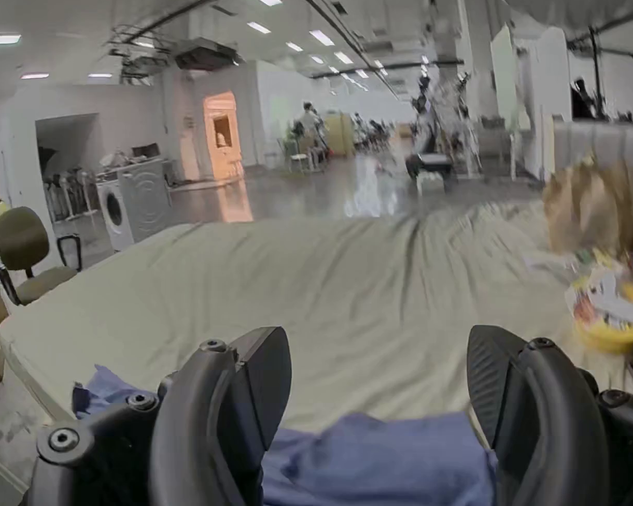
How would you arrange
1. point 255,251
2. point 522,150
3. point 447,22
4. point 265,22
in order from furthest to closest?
1. point 265,22
2. point 447,22
3. point 522,150
4. point 255,251

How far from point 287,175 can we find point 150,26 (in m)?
4.51

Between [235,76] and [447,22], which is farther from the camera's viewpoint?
[235,76]

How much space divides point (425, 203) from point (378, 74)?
522.1cm

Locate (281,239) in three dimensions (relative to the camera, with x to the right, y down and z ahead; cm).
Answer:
(-13.2, -4.8, 110.1)

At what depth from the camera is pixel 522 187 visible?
9.432 ft

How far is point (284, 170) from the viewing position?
6793 mm

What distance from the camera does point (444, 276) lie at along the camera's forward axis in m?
0.67

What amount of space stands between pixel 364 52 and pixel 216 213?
573.0cm

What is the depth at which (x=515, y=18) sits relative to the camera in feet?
12.07

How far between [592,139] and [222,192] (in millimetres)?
5588

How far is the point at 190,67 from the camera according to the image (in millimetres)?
6115

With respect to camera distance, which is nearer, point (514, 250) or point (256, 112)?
point (514, 250)

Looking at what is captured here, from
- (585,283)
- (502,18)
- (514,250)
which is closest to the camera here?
(585,283)

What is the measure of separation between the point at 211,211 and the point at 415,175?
9.939ft

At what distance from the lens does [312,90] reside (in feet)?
22.55

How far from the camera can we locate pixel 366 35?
617.5 cm

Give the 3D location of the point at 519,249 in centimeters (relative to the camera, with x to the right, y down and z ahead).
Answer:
(55.8, 0.8, 68.4)

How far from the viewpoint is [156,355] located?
1.834ft

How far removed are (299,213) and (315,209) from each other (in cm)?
20.5

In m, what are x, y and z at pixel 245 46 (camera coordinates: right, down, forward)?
(-2.169, -5.314, 6.455)

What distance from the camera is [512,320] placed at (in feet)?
1.52

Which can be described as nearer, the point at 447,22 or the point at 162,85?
the point at 447,22
